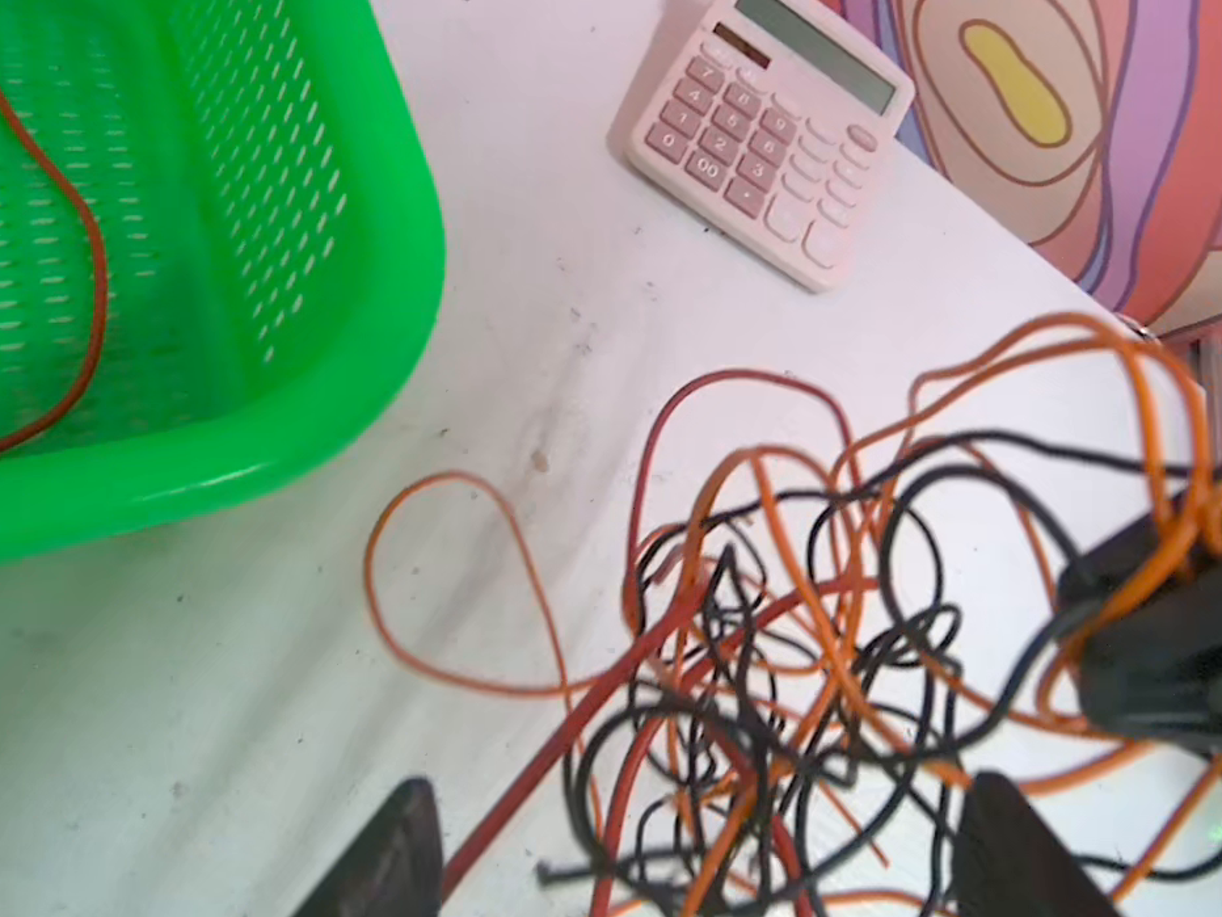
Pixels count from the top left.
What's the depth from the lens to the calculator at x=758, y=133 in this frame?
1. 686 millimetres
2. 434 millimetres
2.
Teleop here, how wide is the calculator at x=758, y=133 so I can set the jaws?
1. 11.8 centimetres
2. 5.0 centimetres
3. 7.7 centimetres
1.
